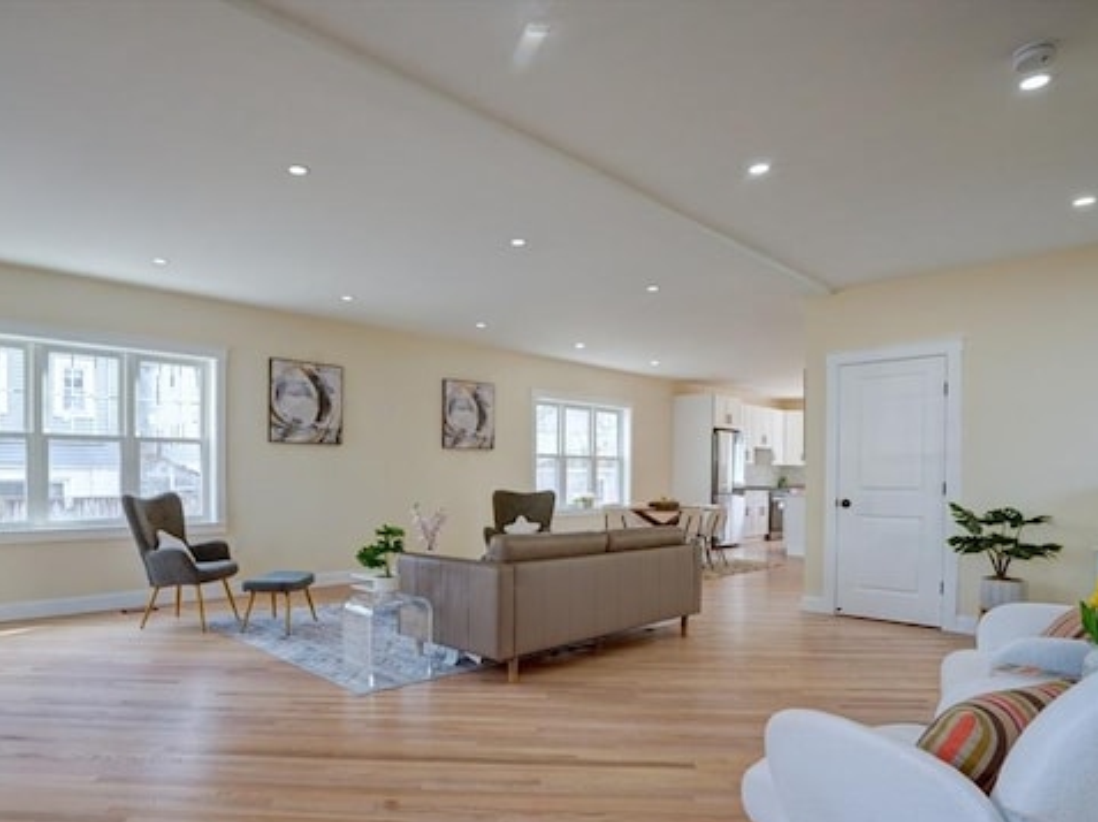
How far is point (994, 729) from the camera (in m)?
1.447
